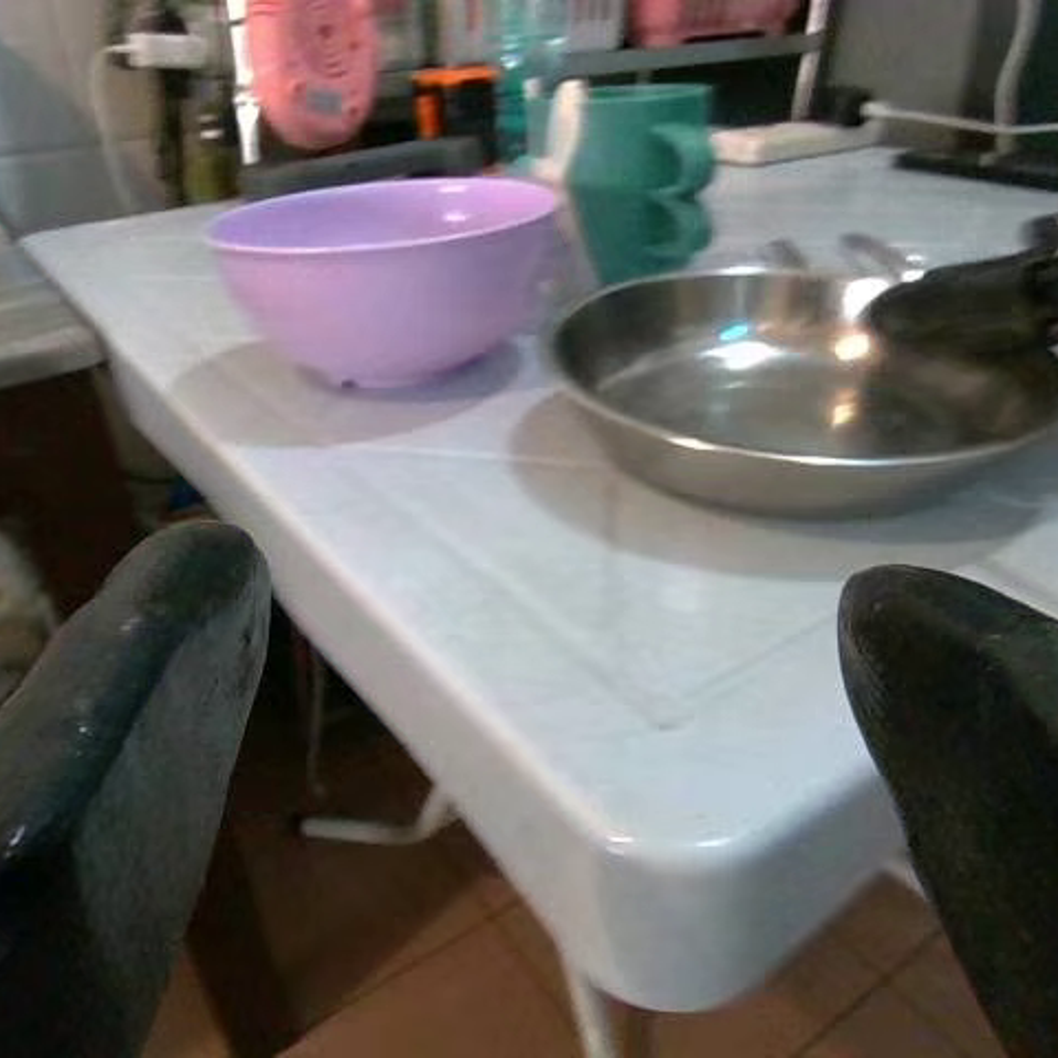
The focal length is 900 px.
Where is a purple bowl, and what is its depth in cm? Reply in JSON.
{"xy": [382, 285], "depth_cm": 31.0}
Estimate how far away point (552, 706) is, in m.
0.192
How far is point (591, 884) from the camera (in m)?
0.173
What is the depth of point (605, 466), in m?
0.291
